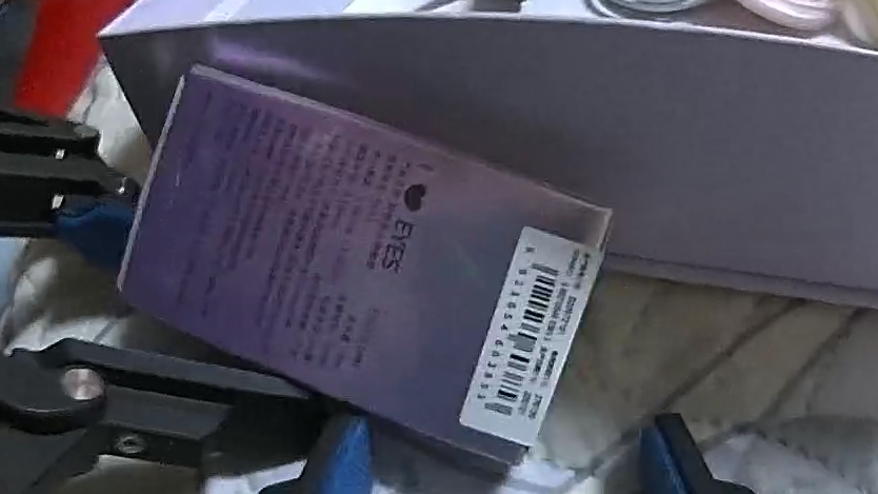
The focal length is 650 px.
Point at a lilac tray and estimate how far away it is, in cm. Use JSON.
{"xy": [751, 156], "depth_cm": 10.7}
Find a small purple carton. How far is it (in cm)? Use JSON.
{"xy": [347, 255], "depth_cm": 11.7}
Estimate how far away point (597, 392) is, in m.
0.126
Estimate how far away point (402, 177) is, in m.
0.117
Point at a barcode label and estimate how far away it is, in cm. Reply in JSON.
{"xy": [546, 289], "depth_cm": 11.5}
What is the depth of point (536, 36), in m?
0.102
